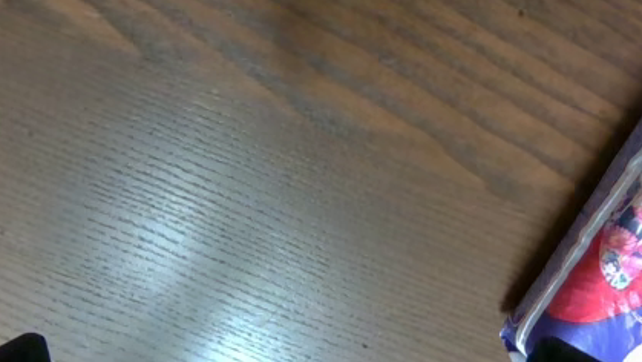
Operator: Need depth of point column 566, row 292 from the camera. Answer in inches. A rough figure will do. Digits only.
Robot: 8
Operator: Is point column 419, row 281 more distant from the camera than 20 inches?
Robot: Nope
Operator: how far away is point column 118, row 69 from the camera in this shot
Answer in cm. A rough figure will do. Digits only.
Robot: 21
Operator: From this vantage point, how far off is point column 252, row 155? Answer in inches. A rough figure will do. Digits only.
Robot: 9
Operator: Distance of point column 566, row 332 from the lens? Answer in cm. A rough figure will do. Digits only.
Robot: 20
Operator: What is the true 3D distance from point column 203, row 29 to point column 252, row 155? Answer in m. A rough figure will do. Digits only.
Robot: 0.06
